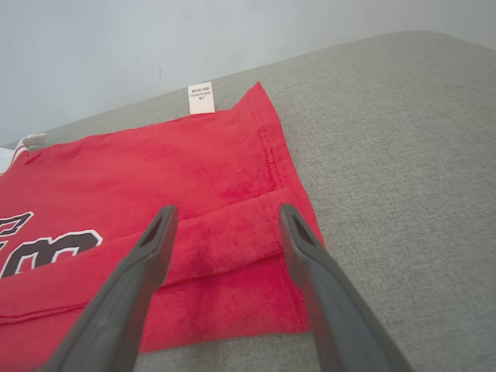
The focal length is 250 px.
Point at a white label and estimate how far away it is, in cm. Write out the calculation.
Location: (200, 92)
Edges: (199, 83), (202, 113)
Apparent size = sqrt((202 - 199)^2 + (113 - 83)^2) = 30 px
True size: about 3.1 cm
Depth = focal length * true size / apparent size = 250 * 3.1 / 30 = 25.8 cm
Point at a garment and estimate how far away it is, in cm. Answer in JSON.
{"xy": [21, 238], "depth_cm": 19.7}
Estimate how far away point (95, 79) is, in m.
0.535
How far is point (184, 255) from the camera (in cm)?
14.0
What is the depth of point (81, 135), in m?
0.326
